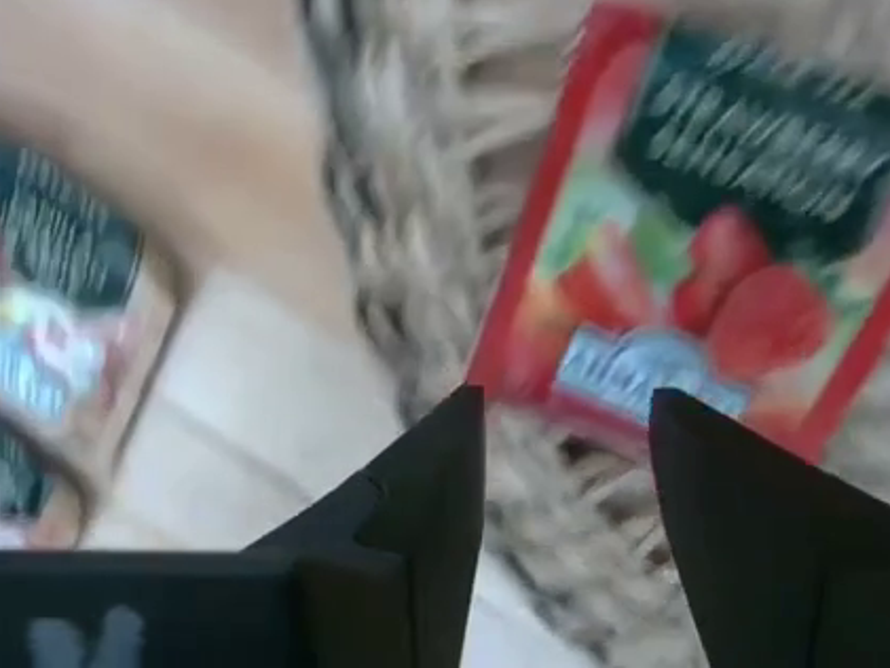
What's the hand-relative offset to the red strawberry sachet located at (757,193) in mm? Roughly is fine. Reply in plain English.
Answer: Using the gripper's own axes, the move from the fingertips to the red strawberry sachet located at (757,193) is 28 millimetres right, 33 millimetres up and 6 millimetres forward.
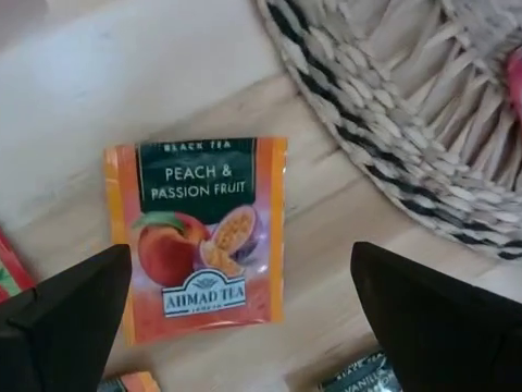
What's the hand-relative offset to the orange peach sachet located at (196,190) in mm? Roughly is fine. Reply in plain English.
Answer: Using the gripper's own axes, the move from the fingertips to the orange peach sachet located at (196,190) is 16 millimetres left, 15 millimetres up and 25 millimetres forward.
